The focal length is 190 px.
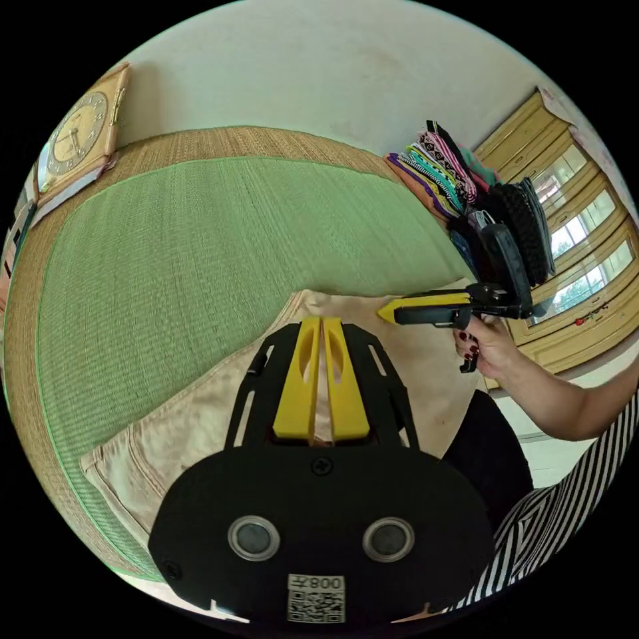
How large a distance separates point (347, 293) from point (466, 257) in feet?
2.24

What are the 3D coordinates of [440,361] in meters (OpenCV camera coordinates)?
(0.242, 0.075, 0.340)

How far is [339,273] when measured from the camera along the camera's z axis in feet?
1.05

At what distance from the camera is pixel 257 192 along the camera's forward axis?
306 millimetres

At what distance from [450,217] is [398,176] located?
324mm

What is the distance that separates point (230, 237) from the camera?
254 millimetres

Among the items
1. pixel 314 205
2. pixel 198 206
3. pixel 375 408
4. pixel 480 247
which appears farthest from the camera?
pixel 480 247

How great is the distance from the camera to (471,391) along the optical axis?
34.1 centimetres

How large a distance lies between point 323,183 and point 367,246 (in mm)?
221

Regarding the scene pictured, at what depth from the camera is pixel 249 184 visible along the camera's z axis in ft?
1.00

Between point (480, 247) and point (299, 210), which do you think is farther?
point (480, 247)

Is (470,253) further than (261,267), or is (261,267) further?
(470,253)

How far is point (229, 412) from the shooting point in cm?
15.2

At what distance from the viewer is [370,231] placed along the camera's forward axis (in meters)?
0.40

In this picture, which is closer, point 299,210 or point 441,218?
point 299,210

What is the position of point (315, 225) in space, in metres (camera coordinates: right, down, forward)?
(-0.017, -0.193, 0.333)

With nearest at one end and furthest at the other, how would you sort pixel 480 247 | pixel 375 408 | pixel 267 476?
pixel 267 476, pixel 375 408, pixel 480 247

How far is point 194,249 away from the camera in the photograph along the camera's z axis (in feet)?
0.74

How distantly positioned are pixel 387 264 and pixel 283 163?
1.256 feet

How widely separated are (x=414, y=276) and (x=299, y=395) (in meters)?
0.45

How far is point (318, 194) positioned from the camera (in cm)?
37.4

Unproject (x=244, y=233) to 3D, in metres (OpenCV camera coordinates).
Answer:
(-0.129, -0.149, 0.266)

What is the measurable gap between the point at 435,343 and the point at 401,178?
839mm
